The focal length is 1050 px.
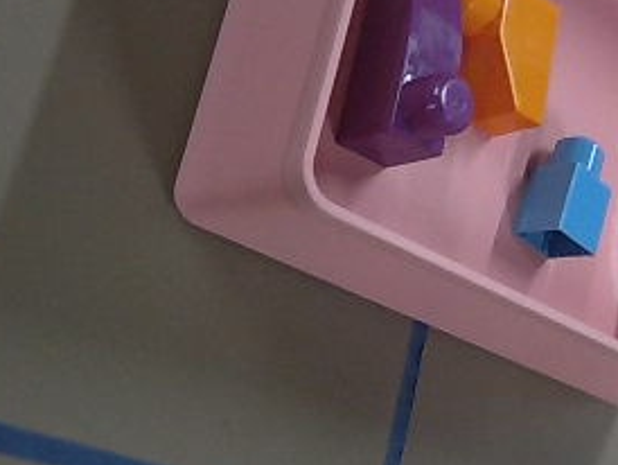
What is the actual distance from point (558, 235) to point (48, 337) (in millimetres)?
269

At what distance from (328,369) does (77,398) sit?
0.11m

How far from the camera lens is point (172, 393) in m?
0.41

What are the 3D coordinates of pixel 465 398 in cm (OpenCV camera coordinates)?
(7.6, 8.0, 50.0)

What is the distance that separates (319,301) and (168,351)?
0.07m

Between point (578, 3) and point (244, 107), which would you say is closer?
point (244, 107)

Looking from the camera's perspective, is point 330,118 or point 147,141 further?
point 330,118

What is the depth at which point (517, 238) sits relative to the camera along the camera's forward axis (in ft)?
1.74

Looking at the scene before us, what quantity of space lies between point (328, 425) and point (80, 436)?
112 mm

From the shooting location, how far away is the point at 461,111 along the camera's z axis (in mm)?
432

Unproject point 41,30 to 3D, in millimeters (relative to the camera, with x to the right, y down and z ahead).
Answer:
(-95, -72, 389)

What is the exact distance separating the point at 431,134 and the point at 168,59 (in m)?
0.11

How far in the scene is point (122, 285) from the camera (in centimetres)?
39.9

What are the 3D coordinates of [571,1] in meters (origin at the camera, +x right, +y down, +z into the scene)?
(0.144, -0.127, 0.571)

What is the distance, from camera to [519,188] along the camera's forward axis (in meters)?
0.53

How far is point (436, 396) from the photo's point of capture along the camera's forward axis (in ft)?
1.60

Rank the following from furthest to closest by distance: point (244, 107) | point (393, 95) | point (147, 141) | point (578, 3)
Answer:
point (578, 3), point (393, 95), point (147, 141), point (244, 107)

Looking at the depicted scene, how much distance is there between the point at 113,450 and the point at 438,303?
0.460 ft

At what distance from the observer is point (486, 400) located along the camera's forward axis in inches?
19.99

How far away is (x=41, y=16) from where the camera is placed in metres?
0.39

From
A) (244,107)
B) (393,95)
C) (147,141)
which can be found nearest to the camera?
(244,107)

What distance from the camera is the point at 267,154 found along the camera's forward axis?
0.35m

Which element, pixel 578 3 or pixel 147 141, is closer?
pixel 147 141
